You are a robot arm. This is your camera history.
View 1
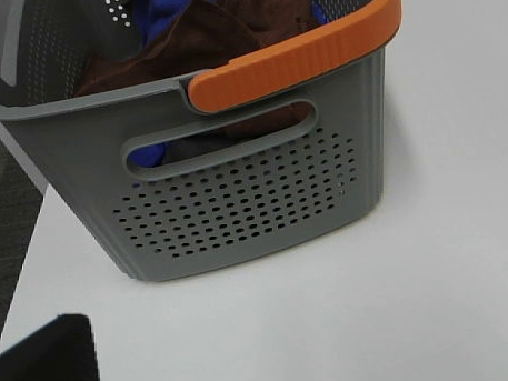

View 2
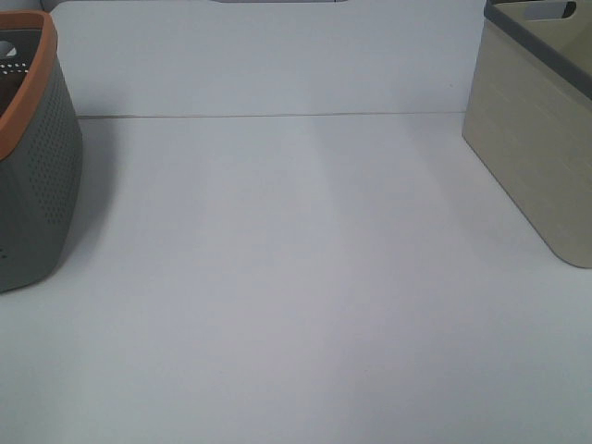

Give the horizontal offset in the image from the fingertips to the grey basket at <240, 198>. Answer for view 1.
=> 4.0cm to the left
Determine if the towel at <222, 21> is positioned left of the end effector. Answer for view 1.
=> Yep
